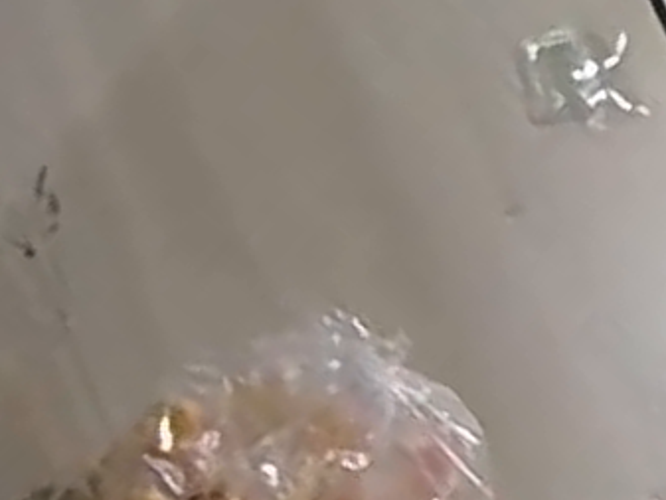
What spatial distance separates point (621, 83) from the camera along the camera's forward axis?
0.90 metres

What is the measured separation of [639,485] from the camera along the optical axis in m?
0.78

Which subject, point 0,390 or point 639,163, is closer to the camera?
point 0,390

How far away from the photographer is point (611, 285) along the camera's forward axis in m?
0.85

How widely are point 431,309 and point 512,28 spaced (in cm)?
20.1

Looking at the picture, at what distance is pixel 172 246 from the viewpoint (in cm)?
83.1

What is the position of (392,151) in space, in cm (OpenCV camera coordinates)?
(3.7, -6.1, 86.8)

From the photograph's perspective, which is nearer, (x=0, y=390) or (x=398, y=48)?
(x=0, y=390)

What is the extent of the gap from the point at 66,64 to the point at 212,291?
0.17 meters

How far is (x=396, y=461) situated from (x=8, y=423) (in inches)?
8.89

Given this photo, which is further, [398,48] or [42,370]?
[398,48]

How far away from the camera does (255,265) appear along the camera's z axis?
32.71 inches

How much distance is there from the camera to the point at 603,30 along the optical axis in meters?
0.91

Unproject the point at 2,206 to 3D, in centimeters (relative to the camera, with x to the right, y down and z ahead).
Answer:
(-19.5, -2.5, 81.4)

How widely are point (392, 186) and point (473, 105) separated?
3.06 inches

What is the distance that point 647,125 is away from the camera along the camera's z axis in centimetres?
88.6

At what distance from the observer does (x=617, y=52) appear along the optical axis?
907 mm

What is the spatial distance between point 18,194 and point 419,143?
0.817 ft

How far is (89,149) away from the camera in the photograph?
840 mm

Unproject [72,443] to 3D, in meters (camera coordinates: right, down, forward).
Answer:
(-0.143, 0.106, 0.767)

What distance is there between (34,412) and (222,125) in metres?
0.21
